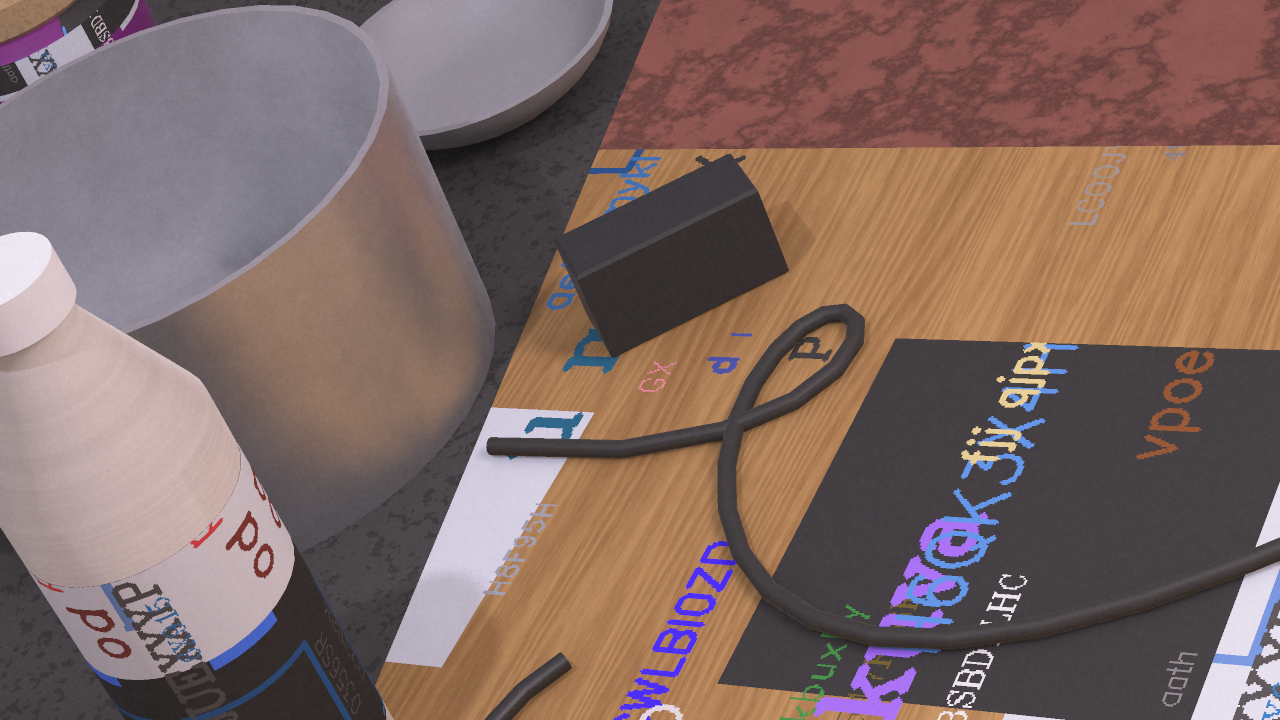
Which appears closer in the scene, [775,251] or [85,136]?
[775,251]

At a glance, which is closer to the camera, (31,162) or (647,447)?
(647,447)

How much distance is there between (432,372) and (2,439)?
205mm

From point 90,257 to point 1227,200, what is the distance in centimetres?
37.5

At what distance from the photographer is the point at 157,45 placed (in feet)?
3.05

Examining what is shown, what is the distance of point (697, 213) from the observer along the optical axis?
856 mm

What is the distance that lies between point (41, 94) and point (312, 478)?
178 mm

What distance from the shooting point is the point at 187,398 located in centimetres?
68.8

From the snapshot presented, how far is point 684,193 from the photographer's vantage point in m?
0.87

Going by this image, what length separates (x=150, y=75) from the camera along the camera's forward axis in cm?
93.6

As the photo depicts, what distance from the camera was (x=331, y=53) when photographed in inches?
35.66

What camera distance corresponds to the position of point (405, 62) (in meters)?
1.03

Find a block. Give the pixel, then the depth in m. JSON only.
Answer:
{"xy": [672, 254], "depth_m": 0.858}

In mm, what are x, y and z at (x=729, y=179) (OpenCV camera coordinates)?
(27, -54, 864)

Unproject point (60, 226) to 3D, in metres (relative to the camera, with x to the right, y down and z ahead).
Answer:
(-0.191, -0.044, 0.946)

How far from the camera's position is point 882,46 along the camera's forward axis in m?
2.38

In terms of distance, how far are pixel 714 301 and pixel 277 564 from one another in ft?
0.68

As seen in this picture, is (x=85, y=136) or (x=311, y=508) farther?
(x=85, y=136)
